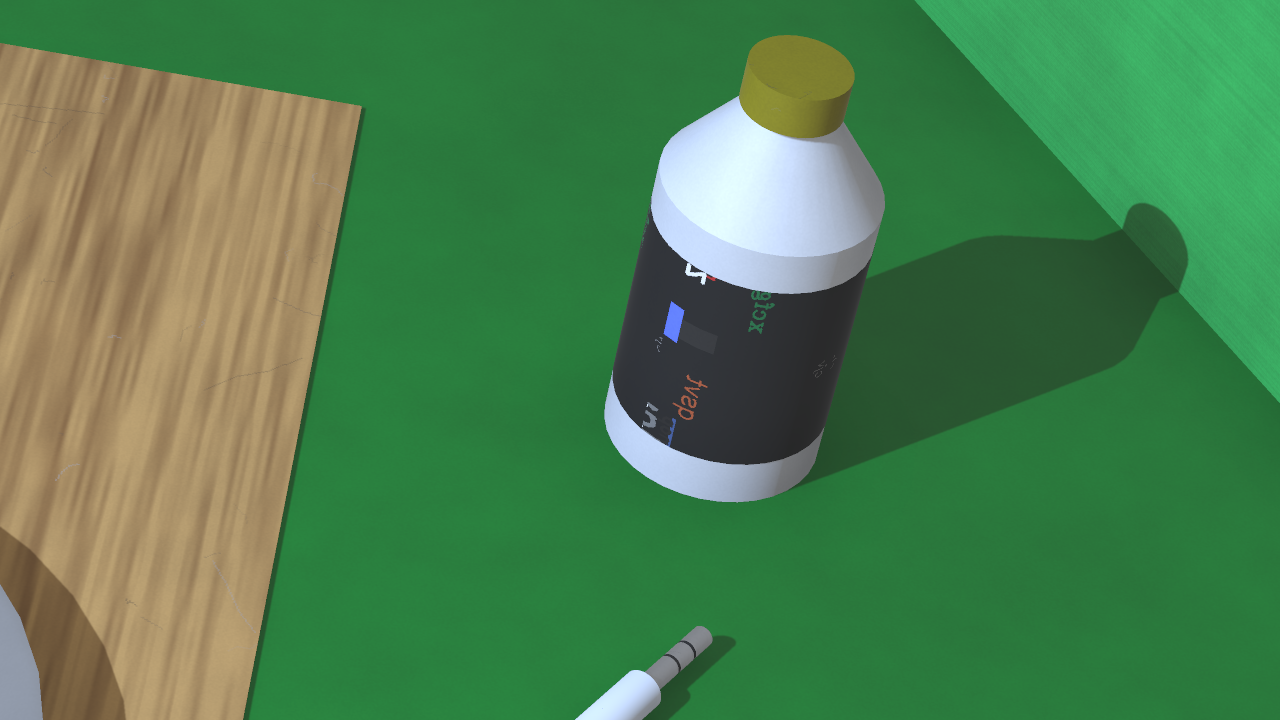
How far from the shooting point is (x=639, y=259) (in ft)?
3.472

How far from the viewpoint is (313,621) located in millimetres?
1011

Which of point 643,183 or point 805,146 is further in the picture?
point 643,183

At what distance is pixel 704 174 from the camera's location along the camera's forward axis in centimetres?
102.4

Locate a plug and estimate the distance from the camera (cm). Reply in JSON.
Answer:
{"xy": [647, 684], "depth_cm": 99.9}

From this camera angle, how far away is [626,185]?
46.68 inches

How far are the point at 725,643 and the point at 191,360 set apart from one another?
0.181 meters

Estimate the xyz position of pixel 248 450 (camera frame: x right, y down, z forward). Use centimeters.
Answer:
(-11.2, 2.6, 105.7)

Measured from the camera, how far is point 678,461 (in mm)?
1071

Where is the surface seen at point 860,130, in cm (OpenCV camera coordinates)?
(7.4, -7.7, 123.1)

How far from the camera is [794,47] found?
1024 mm

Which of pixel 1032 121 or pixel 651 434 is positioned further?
pixel 1032 121

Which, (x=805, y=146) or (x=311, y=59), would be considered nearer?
(x=805, y=146)

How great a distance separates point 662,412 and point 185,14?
9.93 inches

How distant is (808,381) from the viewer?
105.6 centimetres

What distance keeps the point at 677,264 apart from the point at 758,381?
0.139ft

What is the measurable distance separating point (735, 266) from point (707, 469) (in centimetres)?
7.5

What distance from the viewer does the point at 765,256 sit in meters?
1.019
